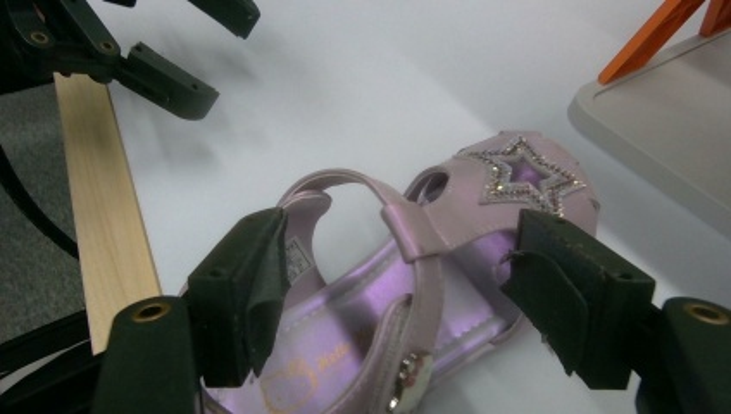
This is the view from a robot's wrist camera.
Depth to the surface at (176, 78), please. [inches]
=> approx. 7.0 in
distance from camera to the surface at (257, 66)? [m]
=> approx. 0.262 m
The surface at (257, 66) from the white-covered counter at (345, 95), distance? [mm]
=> approx. 71 mm
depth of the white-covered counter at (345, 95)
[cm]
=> approx. 24.2 cm
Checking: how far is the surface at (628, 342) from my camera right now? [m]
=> approx. 0.068 m
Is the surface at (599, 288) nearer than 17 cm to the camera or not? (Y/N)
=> Y
